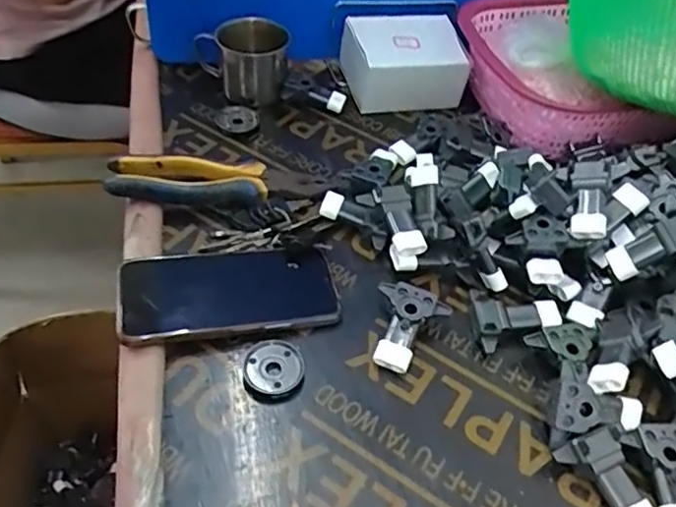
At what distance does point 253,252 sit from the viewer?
0.497 m

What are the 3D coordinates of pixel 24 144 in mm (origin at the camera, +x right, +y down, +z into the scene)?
(-517, -179, 1003)

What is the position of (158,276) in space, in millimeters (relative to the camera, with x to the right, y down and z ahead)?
(-140, 18, 478)

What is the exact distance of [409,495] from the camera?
0.392m

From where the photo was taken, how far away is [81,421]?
0.827 m

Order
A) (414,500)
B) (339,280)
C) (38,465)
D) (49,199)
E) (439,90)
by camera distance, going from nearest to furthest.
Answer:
(414,500) < (339,280) < (439,90) < (38,465) < (49,199)

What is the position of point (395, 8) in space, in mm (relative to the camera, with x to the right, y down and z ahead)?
(63, -271, 671)

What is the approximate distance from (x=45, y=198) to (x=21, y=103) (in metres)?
0.233

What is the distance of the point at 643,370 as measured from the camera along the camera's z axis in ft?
1.521

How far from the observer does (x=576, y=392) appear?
16.25 inches

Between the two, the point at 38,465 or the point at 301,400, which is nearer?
the point at 301,400

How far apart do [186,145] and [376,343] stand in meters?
0.274

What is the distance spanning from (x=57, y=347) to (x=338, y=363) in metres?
0.405

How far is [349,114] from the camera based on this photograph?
0.644m

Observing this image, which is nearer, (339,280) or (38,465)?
(339,280)

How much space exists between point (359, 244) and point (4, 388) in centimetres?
48.2

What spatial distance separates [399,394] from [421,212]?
157mm

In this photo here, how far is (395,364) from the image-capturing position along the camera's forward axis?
1.463ft

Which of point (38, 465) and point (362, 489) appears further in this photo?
point (38, 465)

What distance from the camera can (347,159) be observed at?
23.91 inches

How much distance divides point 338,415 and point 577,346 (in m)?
0.184

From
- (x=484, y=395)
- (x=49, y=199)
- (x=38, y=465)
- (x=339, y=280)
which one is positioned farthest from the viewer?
(x=49, y=199)

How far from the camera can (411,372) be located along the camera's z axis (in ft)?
1.472
